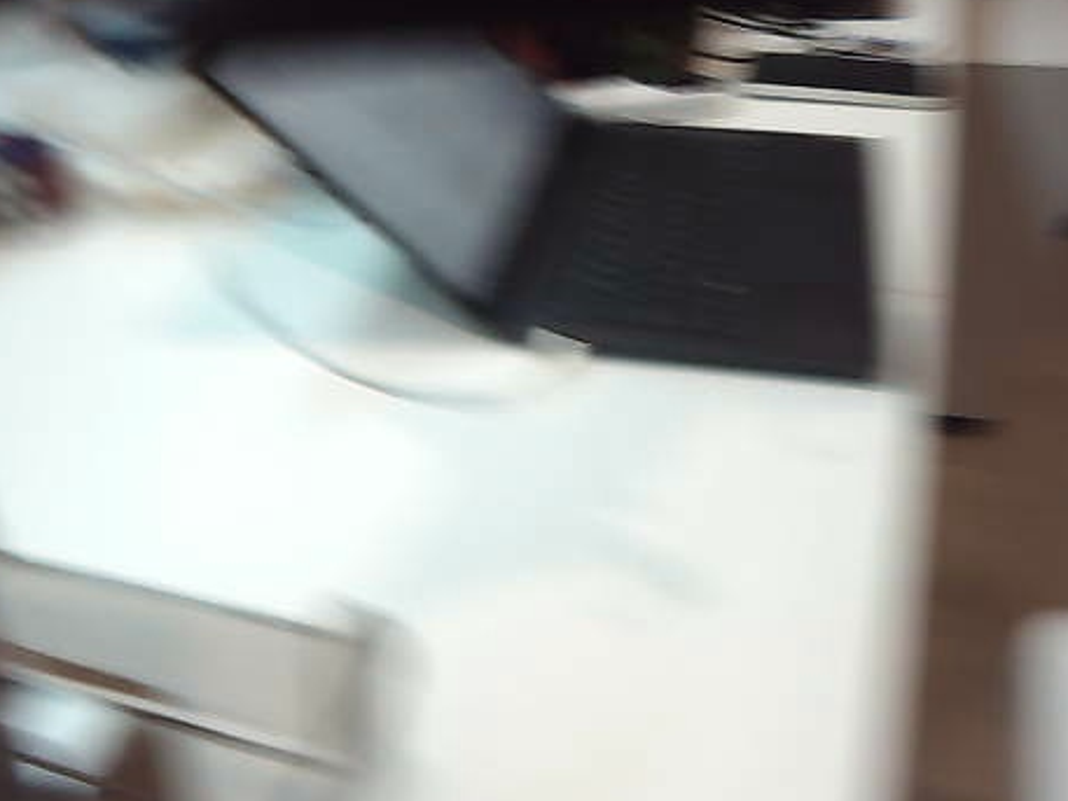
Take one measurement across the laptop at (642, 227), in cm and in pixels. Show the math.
Actual span ≈ 37.0 cm
Endpoints: (258, 123), (869, 289)
Apparent span = √((869 − 258)² + (289 − 123)²) = 633 px
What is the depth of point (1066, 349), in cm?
161.0
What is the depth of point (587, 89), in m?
0.920
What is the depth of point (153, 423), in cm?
57.5
